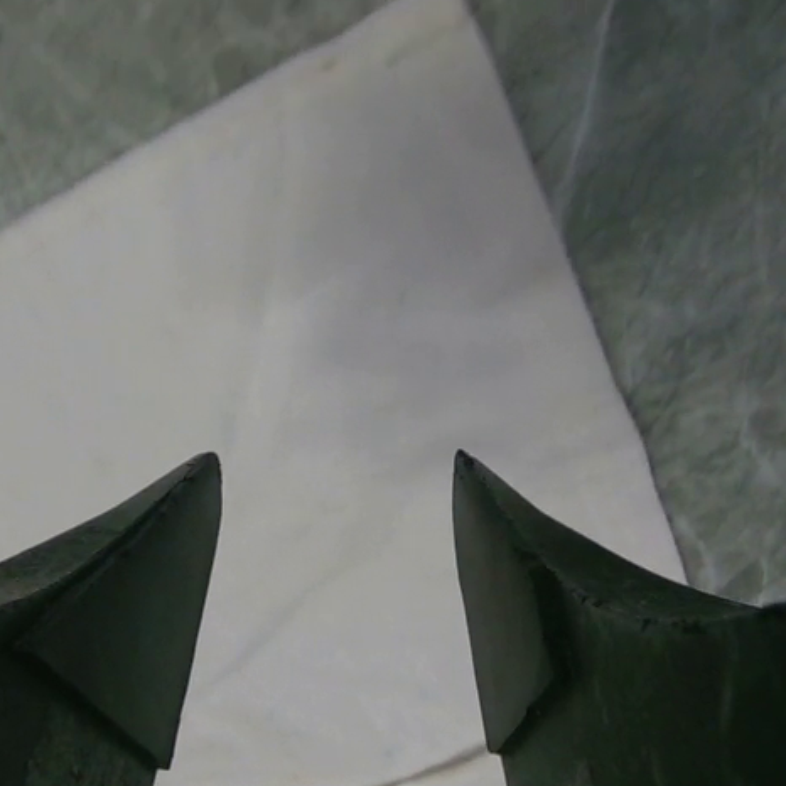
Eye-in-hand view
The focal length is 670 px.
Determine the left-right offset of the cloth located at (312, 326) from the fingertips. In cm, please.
left 0.8 centimetres
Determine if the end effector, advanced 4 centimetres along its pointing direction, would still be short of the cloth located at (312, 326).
yes
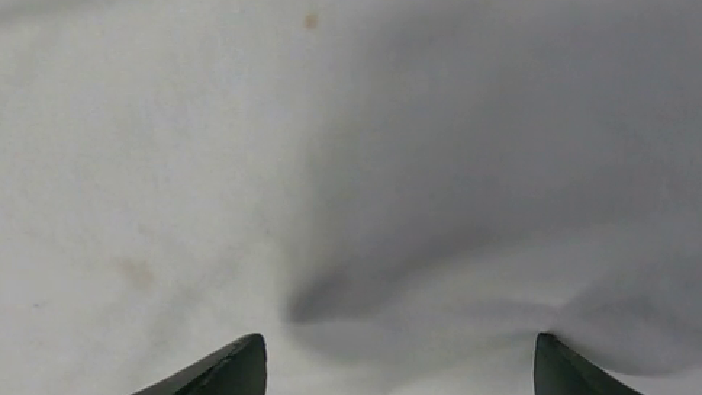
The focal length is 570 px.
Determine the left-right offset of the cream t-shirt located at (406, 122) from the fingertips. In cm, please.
right 0.3 centimetres
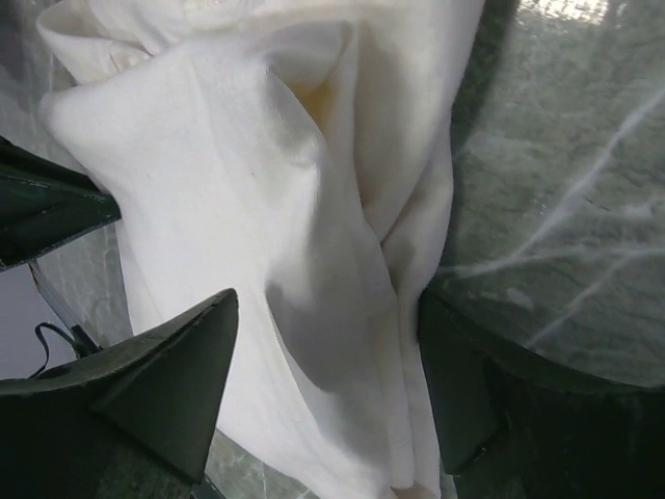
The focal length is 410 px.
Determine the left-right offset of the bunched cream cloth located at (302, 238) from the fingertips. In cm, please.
left 0.5 centimetres
